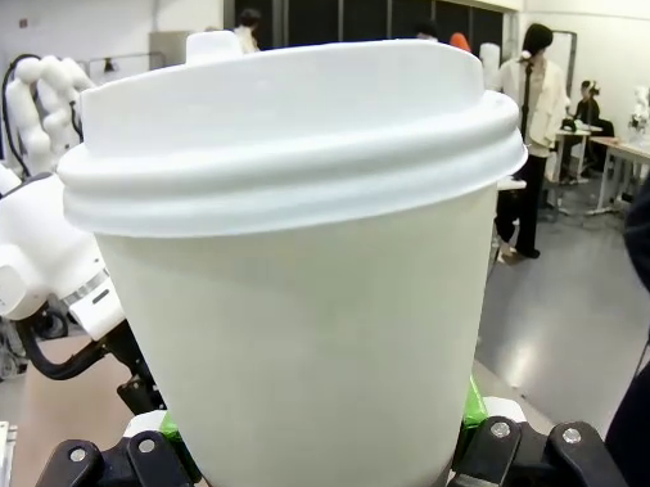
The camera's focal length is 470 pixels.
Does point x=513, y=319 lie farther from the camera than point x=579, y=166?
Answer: No
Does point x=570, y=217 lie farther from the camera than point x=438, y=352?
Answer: Yes
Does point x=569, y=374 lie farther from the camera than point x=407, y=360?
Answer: Yes
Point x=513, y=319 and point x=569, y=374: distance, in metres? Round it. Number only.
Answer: 0.6
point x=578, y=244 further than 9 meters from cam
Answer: No
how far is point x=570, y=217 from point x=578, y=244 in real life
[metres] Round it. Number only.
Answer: 0.8
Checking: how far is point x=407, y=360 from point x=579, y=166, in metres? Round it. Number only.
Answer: 6.5
